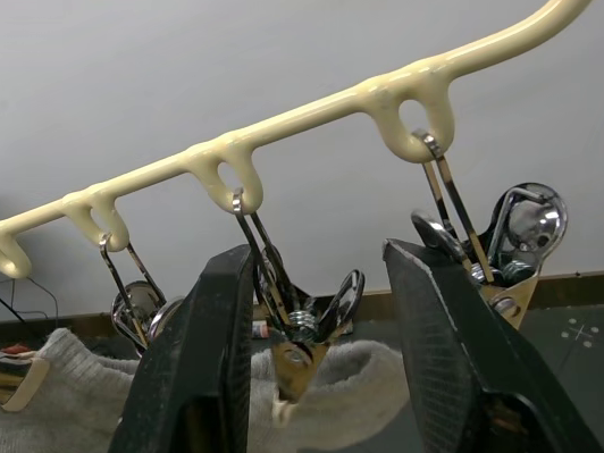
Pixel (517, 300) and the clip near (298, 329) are 0.06 metres apart.
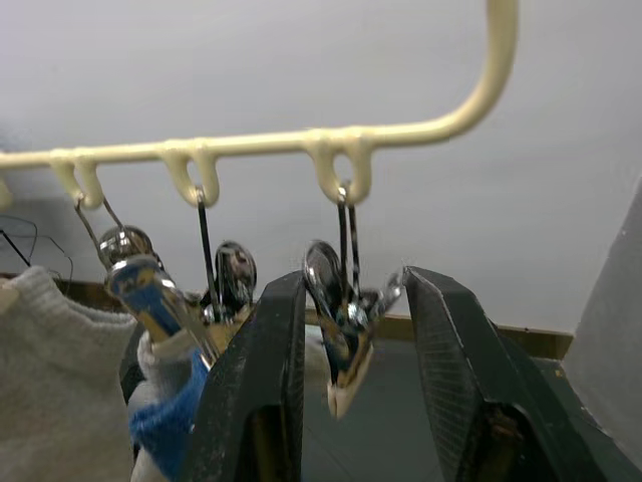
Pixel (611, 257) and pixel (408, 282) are 0.91 metres apart.
